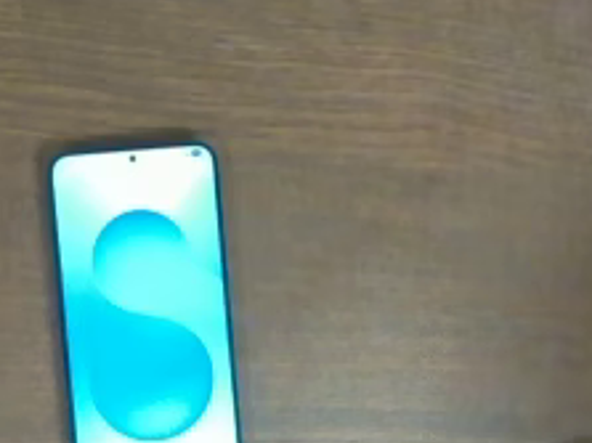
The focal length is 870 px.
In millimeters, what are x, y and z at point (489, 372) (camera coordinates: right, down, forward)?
(90, 73, 440)

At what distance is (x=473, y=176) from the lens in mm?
442

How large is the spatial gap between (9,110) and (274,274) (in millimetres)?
142

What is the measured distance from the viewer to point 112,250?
374 millimetres

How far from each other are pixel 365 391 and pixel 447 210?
0.10 m

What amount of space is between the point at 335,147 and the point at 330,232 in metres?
0.04

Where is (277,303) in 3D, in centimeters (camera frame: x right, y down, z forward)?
(-1.0, 3.8, 40.5)

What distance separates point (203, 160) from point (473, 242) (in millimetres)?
140

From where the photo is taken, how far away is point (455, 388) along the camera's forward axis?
433mm

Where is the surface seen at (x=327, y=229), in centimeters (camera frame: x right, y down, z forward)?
(1.3, 0.4, 41.6)

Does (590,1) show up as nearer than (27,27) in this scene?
No

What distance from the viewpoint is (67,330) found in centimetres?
36.7

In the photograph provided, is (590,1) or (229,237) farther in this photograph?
(590,1)

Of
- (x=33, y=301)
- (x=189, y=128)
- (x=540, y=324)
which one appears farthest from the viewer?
(x=540, y=324)

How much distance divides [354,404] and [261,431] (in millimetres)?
47

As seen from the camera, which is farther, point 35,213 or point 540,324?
point 540,324

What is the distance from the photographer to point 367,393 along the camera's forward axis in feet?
1.37

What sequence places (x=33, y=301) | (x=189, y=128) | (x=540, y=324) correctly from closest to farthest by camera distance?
(x=33, y=301) → (x=189, y=128) → (x=540, y=324)

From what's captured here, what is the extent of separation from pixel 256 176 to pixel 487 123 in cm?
11.8

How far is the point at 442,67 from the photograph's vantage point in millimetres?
440

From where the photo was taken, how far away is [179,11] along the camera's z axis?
39.7cm

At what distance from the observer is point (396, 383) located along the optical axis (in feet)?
1.39

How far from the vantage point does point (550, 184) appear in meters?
0.46
